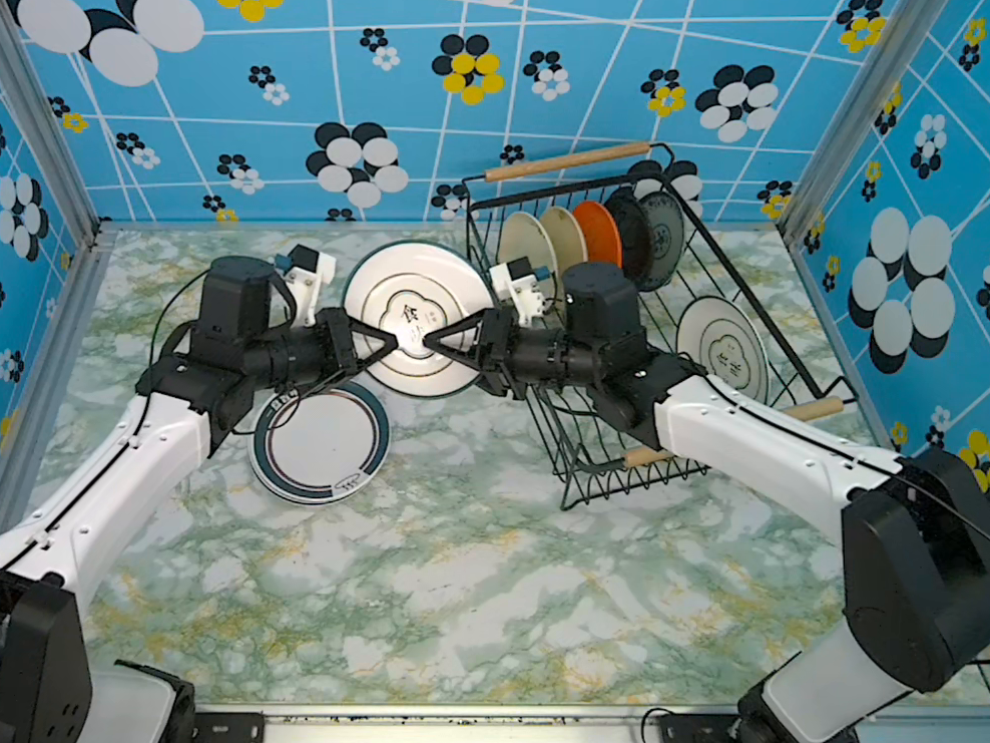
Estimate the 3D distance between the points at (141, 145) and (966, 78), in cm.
111.4
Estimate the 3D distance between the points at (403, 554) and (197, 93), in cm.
70.0
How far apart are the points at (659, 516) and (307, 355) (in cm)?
51.3
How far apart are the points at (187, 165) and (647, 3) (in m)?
0.72
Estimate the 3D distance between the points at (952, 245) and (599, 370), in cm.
58.7
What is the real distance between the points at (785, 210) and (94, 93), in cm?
111.4
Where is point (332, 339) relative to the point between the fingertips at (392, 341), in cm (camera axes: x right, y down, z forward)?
-5.7, -0.8, -9.2
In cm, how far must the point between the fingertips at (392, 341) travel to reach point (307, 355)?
11.9
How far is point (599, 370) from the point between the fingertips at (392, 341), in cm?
22.5
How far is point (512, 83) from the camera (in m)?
1.07
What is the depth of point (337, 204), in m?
1.24
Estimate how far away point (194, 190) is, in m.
1.21
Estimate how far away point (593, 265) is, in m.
0.70
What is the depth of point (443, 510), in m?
0.92
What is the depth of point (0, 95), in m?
1.02
